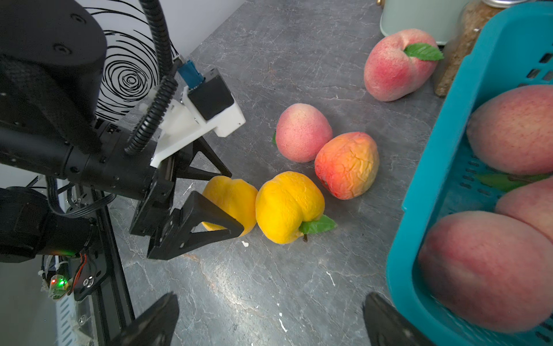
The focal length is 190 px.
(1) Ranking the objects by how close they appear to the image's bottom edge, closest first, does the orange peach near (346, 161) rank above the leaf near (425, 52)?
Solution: yes
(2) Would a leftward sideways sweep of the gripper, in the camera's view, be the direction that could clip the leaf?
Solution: no
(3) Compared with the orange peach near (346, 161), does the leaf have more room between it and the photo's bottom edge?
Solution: yes
